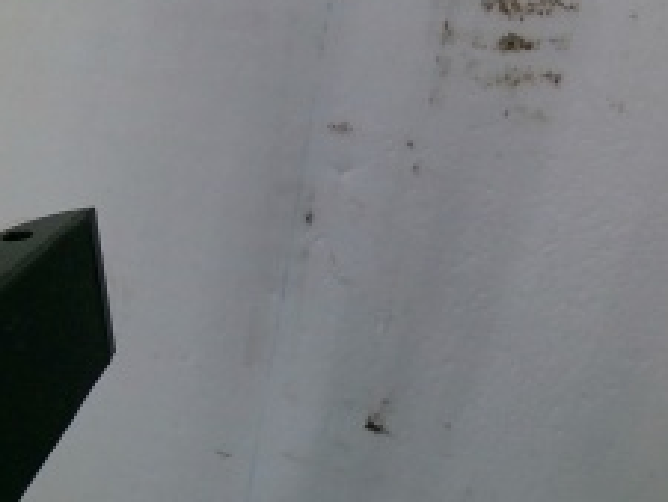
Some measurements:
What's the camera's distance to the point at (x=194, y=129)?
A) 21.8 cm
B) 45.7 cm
A

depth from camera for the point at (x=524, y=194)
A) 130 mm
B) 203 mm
B

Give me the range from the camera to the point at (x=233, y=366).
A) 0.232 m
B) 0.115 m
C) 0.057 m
A

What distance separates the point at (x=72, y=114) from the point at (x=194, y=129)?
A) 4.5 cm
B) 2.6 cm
A

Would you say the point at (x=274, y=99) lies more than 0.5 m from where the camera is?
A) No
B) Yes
A

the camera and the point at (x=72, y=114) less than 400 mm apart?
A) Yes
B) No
A

